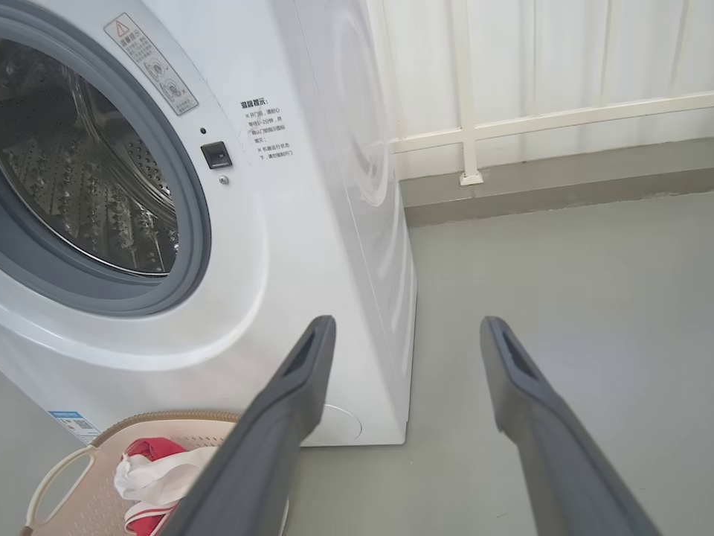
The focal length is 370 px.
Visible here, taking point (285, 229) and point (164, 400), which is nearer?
point (285, 229)

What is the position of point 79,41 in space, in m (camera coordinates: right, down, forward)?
(-0.217, -0.178, 0.295)

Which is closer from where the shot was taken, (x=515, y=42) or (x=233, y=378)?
(x=233, y=378)

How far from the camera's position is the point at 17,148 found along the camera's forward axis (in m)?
0.498

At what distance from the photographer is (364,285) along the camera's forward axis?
38.5cm

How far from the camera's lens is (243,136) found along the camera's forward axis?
0.975 feet

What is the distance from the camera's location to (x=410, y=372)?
0.607 meters

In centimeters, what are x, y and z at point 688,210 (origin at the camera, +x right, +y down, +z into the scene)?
(82.5, -14.4, 81.2)

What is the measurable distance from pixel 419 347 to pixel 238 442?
64.7 centimetres

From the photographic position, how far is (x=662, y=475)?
1.306ft

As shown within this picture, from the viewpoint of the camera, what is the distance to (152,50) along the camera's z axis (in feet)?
0.950

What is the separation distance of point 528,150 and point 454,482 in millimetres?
1000

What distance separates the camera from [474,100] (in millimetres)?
1001

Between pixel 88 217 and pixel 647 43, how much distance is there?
1312 mm

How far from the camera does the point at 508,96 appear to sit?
3.220ft

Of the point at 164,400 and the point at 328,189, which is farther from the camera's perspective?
the point at 164,400

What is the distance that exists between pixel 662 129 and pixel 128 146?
1380mm

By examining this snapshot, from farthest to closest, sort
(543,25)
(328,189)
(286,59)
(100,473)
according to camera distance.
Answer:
1. (543,25)
2. (100,473)
3. (328,189)
4. (286,59)

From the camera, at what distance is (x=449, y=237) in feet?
3.269

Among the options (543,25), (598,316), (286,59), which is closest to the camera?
(286,59)

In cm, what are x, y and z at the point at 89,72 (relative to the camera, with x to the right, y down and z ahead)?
(-21.5, -15.7, 30.5)

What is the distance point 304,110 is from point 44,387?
587mm

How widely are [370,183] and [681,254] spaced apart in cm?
71.6
